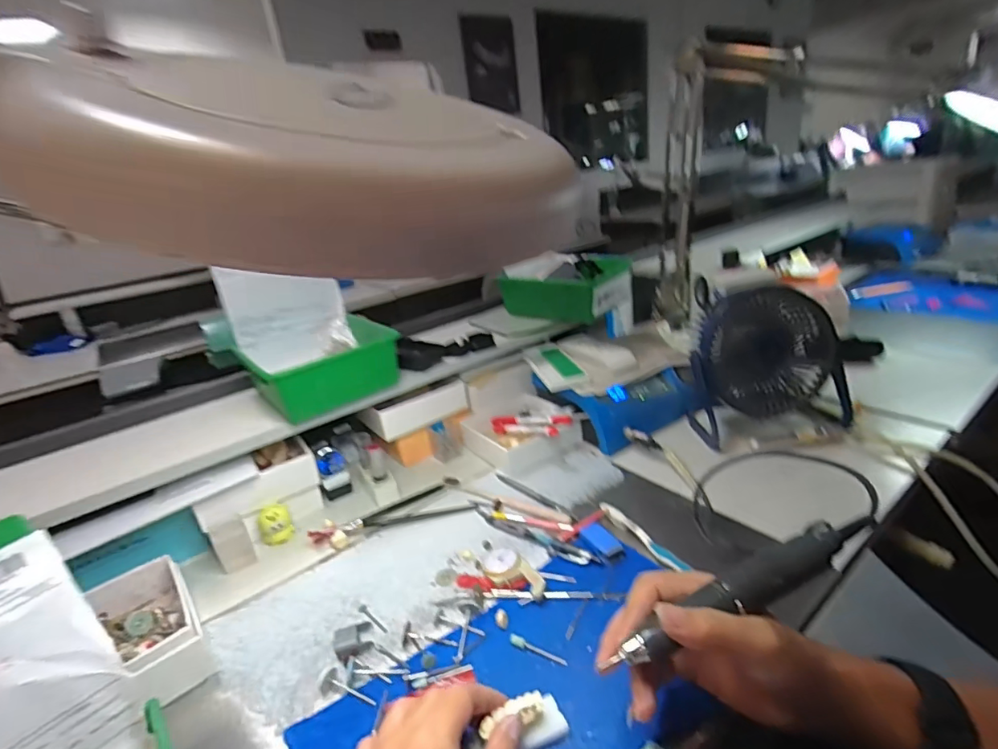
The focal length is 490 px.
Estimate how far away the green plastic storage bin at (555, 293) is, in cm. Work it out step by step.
Edges: (497, 288), (630, 288)
Physical size ≈ 21.3 cm
Apparent size = 630 - 497 = 133 px
Distance = focal length * physical size / apparent size = 490 * 21.3 / 133 = 78.5 cm
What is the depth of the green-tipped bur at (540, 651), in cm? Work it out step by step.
Edges: (509, 635), (567, 666)
Physical size ≈ 5.2 cm
Apparent size = sqrt((567 - 509)^2 + (666 - 635)^2) = 66 px
Distance = focal length * physical size / apparent size = 490 * 5.2 / 66 = 38.6 cm
